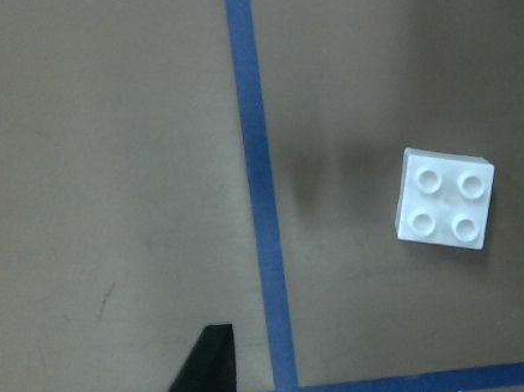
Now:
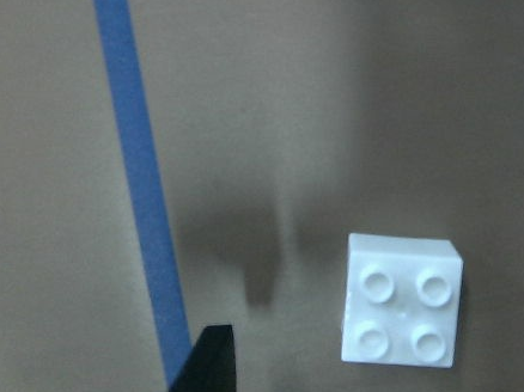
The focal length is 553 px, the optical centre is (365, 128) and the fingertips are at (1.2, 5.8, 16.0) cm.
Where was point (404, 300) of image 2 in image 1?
[448, 194]
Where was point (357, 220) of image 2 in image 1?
[411, 137]
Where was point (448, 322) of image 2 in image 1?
[481, 212]
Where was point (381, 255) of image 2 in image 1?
[431, 159]
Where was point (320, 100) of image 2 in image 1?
[386, 43]
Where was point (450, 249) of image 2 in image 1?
[484, 160]
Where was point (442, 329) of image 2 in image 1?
[476, 217]
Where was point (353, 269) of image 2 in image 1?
[410, 168]
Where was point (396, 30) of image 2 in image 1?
out of view
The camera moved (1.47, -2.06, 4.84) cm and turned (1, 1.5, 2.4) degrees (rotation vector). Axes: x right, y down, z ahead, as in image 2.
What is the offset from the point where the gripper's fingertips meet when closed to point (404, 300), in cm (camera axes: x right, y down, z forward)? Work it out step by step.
Same point in image 1: (448, 194)
Lens distortion: small
With the camera's turn undone = (448, 194) rotated by (-1, -1.5, -2.4) degrees = (436, 200)
Disparity in y = 200 - 300 = -100 px
Pixels from centre = 200 - 128 = 72 px
Depth = (focal length * move down - pixels from centre * move ahead) / disparity = (553 * (-2.06) - 72 * 4.84) / (-100) = (-1139.18 - 348.48) / (-100) = -1487.66 / (-100) = 14.9 cm
Right of the camera = (x - centre x) * depth / focal length = (404 - 365) * 14.9 / 553 = 1.1 cm
Down from the camera = (y - centre y) * depth / focal length = (300 - 128) * 14.9 / 553 = 4.6 cm
From the fingertips = (right, down, depth) - fingertips = (1.1, 4.6, 14.9) - (1.2, 5.8, 16.0) = (-0.1, -1.2, -1.1) cm
Is that point where the fingertips would close? maybe
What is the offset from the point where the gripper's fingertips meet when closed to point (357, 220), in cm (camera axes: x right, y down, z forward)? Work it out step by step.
Same point in image 1: (411, 137)
Lens distortion: small
With the camera's turn undone = (411, 137) rotated by (-1, -1.5, -2.4) degrees = (397, 145)
Disparity in y = 145 - 220 = -75 px
Pixels from centre = 145 - 128 = 17 px
Depth = (focal length * move down - pixels from centre * move ahead) / disparity = (553 * (-2.06) - 17 * 4.84) / (-75) = (-1139.18 - 82.28) / (-75) = -1221.46 / (-75) = 16.3 cm
Right of the camera = (x - centre x) * depth / focal length = (357 - 365) * 16.3 / 553 = -0.2 cm
Down from the camera = (y - centre y) * depth / focal length = (220 - 128) * 16.3 / 553 = 2.7 cm
From the fingertips = (right, down, depth) - fingertips = (-0.2, 2.7, 16.3) - (1.2, 5.8, 16.0) = (-1.4, -3.1, 0.3) cm
Is that point where the fingertips would close? no
